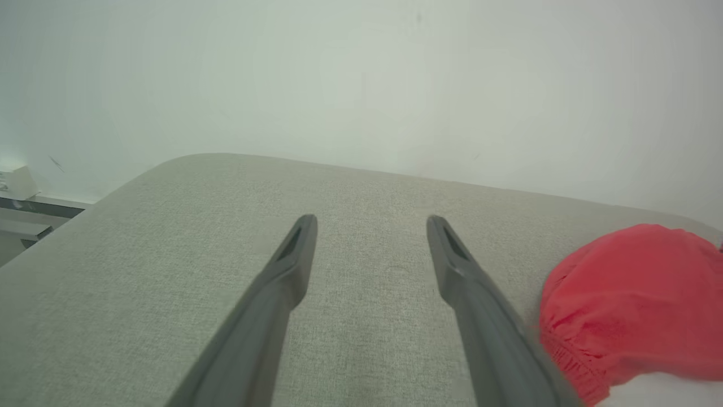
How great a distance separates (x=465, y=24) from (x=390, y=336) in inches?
22.39

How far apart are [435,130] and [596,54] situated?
34.2 centimetres

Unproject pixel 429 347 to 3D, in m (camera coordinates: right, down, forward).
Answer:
(0.050, 0.099, 0.201)

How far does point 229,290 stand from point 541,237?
350 mm

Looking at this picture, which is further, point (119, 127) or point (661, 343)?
point (119, 127)

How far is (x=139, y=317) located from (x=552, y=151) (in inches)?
30.50

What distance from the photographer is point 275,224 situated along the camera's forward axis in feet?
0.973

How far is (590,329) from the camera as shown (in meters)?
0.173

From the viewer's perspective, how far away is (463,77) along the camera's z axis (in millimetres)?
550

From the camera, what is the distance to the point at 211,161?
437 millimetres

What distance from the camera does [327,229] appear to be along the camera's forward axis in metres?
0.297

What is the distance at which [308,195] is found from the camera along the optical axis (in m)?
0.355

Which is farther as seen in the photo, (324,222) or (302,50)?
(302,50)

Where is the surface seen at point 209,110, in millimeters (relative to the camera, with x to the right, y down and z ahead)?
(-340, -231, 595)

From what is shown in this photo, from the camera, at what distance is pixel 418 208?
13.97 inches

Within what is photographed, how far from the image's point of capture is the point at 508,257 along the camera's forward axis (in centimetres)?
29.1

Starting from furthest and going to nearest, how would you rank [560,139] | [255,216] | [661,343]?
[560,139], [255,216], [661,343]

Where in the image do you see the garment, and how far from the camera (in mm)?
(632, 282), 214 mm
